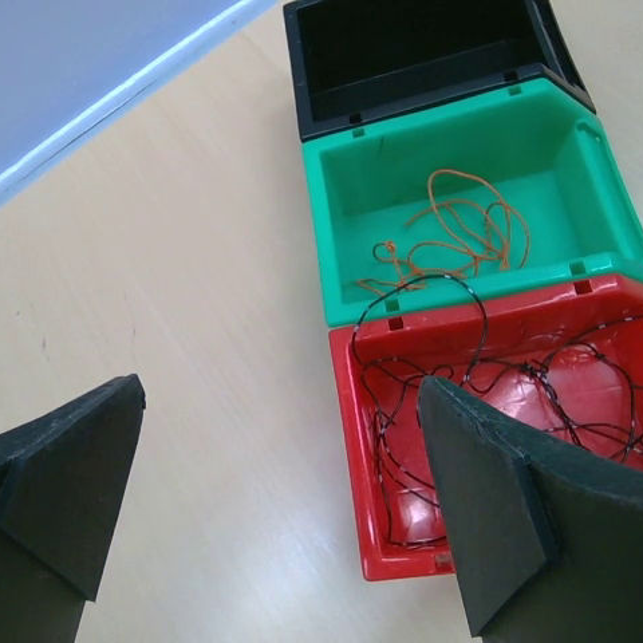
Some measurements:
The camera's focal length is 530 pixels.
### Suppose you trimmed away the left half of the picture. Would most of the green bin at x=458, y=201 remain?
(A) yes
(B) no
A

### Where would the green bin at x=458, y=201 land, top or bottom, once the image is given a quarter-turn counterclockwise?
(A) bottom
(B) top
B

